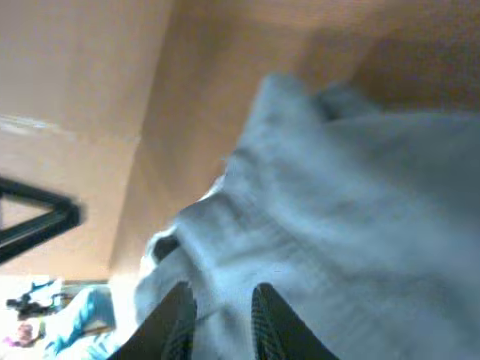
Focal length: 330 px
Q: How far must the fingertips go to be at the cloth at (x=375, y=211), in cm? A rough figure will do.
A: 9
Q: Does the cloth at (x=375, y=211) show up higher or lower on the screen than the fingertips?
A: higher
